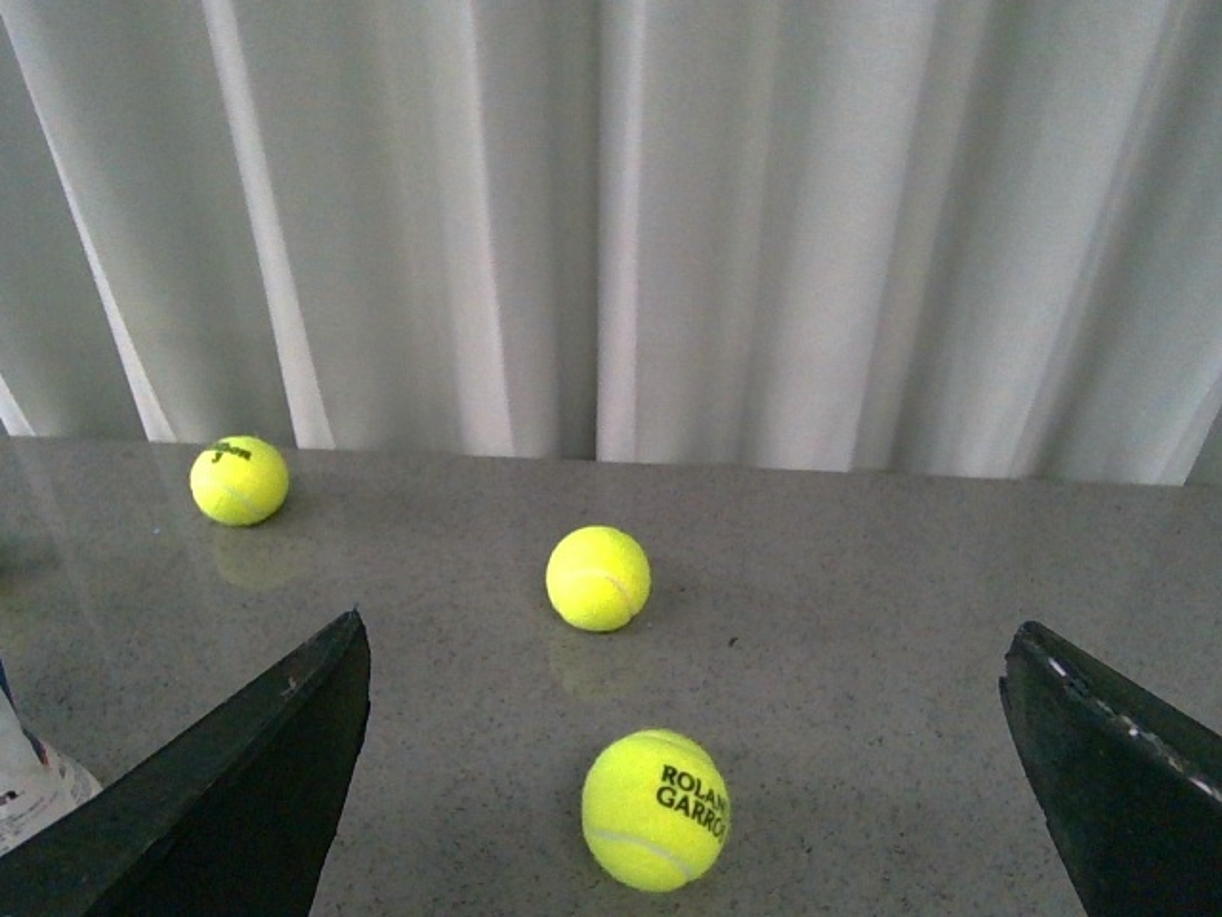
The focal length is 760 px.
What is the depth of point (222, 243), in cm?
64.3
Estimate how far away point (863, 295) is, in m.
0.60
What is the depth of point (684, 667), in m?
0.47
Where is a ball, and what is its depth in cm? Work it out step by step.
Location: (655, 801)
Edges: (583, 810), (730, 810)
Apparent span = 730 - 583 = 147 px
Physical span ≈ 6.6 cm
Depth = focal length × physical span / apparent span = 760 × 6.6 / 147 = 34.1 cm
